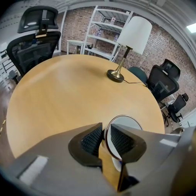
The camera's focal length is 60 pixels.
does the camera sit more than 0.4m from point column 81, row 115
nope

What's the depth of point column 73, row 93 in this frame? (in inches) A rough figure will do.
9in.

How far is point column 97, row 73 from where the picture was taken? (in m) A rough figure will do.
Depth: 0.36m.

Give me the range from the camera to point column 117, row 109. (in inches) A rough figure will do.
Its depth is about 9in.

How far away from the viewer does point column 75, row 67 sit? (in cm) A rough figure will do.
Around 34cm.

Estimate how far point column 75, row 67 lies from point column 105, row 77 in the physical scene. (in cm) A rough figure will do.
Around 21cm.

